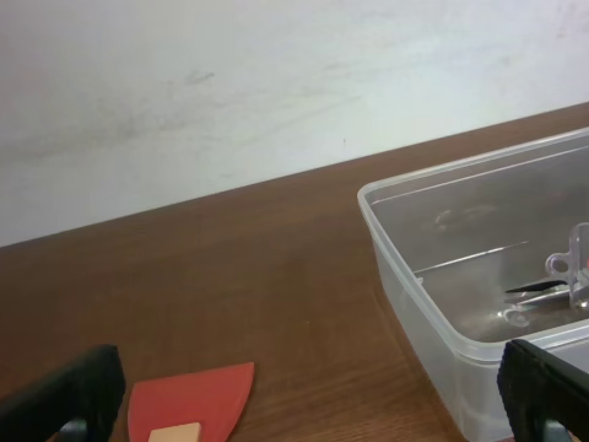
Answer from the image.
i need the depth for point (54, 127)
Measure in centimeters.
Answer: 55.4cm.
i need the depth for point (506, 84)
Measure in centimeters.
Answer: 61.0cm.
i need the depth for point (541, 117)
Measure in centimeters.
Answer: 62.6cm.
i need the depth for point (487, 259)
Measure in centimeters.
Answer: 36.1cm.
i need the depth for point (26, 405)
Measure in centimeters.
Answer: 6.7cm.
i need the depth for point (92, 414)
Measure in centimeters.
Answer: 8.5cm.
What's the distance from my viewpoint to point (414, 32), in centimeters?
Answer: 56.2cm.
